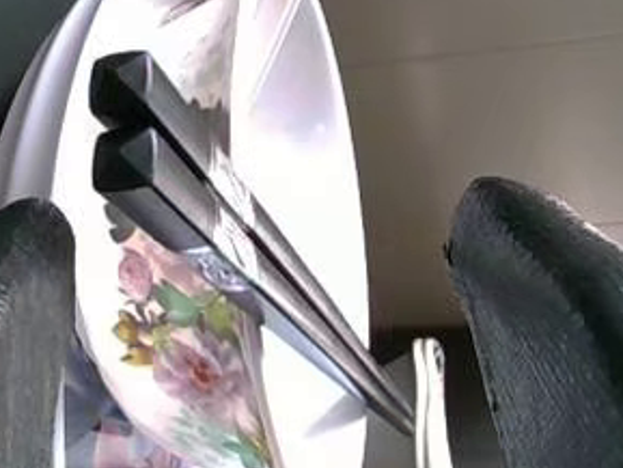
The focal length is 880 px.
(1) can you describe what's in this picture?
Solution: a pair of dark chopsticks lies across a shiny white dish with a floral pattern, with two black gripper fingers at the sides.
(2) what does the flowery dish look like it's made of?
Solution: glazed ceramic or something similar
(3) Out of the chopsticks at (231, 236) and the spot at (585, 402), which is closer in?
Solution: spot at (585, 402)
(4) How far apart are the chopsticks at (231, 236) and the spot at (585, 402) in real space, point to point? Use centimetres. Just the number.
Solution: 8.7
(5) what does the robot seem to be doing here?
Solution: it looks like it's reaching in to handle the tableware.
